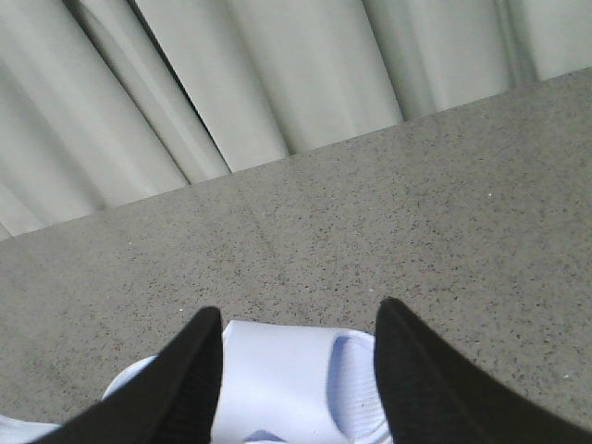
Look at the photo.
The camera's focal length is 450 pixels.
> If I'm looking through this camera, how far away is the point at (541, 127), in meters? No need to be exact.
Around 0.48 m
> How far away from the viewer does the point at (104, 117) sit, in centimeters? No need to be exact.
Around 66 cm
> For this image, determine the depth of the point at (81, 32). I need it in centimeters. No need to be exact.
Around 60 cm
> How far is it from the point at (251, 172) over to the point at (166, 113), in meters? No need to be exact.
Around 0.14 m
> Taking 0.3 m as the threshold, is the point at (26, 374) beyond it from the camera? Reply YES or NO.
YES
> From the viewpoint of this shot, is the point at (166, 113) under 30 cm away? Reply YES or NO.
NO
